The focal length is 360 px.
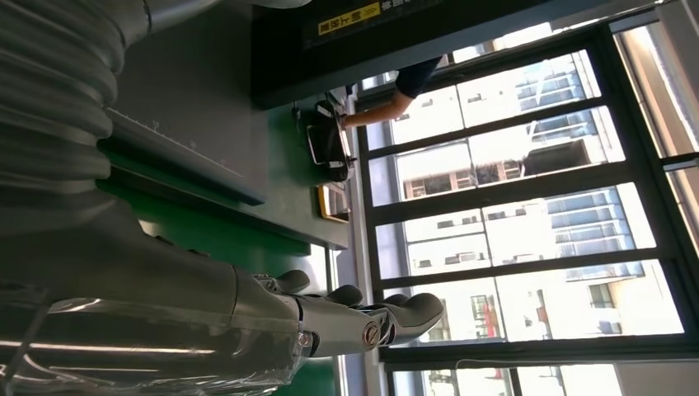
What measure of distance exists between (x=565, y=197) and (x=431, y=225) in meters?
1.073

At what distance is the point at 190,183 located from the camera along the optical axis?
420mm

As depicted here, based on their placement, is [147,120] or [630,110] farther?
[630,110]

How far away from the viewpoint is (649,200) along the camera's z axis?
243.8 cm

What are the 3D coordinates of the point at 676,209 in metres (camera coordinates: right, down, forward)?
(2.178, 0.044, 2.334)

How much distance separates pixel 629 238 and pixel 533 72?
1.503m

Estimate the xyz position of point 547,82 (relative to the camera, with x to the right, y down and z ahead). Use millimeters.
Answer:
(1645, -994, 2906)

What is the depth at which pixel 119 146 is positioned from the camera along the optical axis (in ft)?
1.075

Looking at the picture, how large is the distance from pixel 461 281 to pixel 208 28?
291.1 cm

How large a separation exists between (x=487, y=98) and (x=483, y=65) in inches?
12.32

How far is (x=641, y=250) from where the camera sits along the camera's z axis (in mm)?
2417

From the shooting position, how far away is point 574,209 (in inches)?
104.98

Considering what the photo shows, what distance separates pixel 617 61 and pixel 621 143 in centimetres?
63.9

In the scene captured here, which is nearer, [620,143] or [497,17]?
[497,17]

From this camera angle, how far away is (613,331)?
2421 mm

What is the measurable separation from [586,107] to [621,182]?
2.083 feet

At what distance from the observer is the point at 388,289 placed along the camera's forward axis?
3273 millimetres

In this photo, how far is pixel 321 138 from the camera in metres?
0.785

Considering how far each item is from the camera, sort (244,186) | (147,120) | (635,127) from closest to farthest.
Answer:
(147,120) → (244,186) → (635,127)

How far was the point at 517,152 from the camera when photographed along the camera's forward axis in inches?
115.85

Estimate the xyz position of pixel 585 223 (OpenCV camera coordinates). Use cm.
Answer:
(176.3, 15.3, 261.6)

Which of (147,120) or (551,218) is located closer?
(147,120)

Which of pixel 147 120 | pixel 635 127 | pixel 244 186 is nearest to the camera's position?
pixel 147 120
